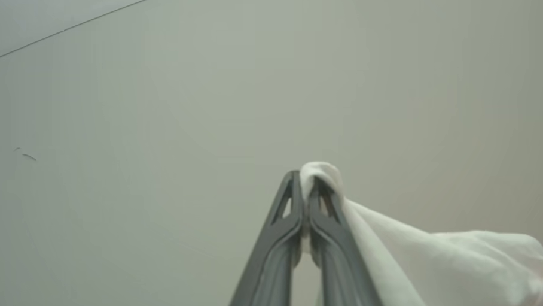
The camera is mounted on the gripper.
* **relative depth the spot at (84, 88) wrt the spot at (451, 79):** 14 centimetres.
* **the spot at (101, 15) z-depth:** 51 centimetres.
* **the spot at (29, 63) distance to camera:** 54 centimetres.
